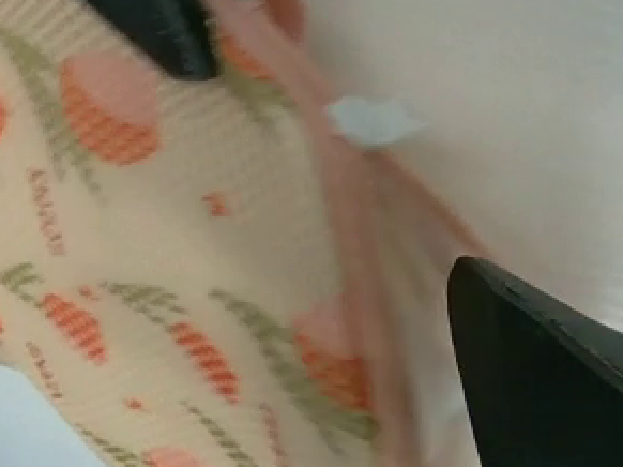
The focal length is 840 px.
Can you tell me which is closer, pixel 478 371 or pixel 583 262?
pixel 478 371

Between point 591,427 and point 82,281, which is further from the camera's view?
point 82,281

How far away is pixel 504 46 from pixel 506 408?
0.106m

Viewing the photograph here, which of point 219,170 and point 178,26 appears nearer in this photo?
point 178,26

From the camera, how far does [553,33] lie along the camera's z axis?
0.200 meters

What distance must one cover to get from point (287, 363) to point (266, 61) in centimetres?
6.5

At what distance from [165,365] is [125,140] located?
5.8 centimetres

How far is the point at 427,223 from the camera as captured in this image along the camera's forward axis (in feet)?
0.729

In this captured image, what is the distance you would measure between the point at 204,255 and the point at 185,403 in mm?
45

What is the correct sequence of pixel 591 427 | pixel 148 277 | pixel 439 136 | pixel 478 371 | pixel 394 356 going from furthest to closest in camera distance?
pixel 439 136, pixel 148 277, pixel 394 356, pixel 478 371, pixel 591 427

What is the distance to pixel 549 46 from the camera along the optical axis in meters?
0.202

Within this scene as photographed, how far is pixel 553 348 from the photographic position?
111 millimetres

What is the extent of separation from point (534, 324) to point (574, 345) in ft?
0.034

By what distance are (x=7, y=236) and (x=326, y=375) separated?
0.103m

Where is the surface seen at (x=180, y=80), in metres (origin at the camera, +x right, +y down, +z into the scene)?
(-0.027, -0.032, 0.171)

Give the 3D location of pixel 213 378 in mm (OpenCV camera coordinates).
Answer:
(-23, 34, 198)

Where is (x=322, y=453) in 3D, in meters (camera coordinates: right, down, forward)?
(0.002, 0.047, 0.185)

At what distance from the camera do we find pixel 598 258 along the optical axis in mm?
212

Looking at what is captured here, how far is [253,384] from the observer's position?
191mm

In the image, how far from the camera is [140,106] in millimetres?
180

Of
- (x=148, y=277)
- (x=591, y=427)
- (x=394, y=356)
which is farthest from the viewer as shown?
(x=148, y=277)

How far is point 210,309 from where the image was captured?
19.0 centimetres

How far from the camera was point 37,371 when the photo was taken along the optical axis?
0.790 ft
